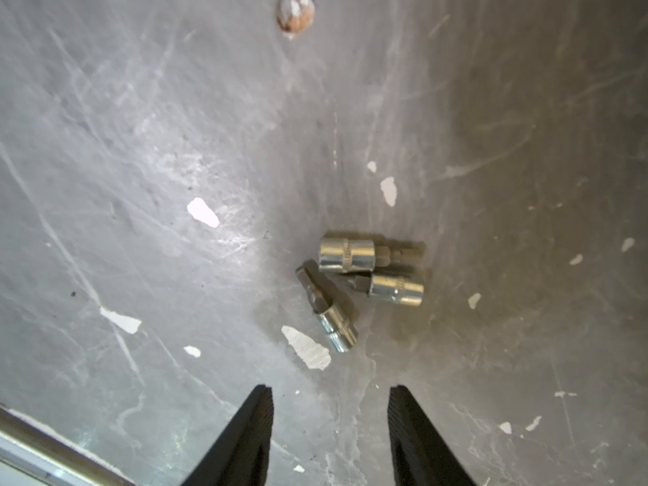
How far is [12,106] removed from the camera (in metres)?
0.077

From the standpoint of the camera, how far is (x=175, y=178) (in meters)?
0.086

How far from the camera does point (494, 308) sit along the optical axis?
4.28 inches

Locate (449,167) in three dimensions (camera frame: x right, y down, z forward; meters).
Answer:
(0.040, -0.022, 0.087)

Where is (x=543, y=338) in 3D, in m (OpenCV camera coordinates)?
(0.094, 0.038, 0.116)

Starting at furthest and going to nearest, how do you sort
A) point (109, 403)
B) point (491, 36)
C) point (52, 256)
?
point (109, 403), point (52, 256), point (491, 36)

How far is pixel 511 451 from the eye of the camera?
0.147 metres

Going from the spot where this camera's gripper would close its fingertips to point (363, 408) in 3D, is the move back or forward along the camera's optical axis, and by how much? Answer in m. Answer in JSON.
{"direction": "forward", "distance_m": 0.034}

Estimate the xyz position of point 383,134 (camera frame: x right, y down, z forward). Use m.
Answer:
(0.018, -0.031, 0.083)

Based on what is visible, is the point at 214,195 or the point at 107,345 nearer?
the point at 214,195

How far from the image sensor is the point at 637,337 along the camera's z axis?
0.386 feet

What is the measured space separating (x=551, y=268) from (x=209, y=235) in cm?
12.5

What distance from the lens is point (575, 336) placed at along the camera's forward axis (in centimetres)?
11.6

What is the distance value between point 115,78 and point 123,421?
0.447 feet

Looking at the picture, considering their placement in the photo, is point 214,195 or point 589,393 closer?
point 214,195

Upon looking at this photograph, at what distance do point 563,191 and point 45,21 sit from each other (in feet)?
0.513

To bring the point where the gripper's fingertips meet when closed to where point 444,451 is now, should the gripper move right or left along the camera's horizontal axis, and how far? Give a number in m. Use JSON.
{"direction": "right", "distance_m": 0.028}

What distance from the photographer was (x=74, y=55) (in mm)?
73

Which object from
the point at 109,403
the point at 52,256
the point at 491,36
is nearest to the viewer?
the point at 491,36

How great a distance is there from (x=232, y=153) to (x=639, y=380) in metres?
0.203

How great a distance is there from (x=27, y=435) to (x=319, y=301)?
0.155 m

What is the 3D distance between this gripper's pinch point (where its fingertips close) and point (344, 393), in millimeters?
34

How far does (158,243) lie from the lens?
0.094 m

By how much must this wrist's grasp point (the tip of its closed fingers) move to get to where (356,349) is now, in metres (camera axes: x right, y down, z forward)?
(0.012, -0.009, 0.020)

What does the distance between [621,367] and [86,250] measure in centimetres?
22.7

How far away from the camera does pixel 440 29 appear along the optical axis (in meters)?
0.073
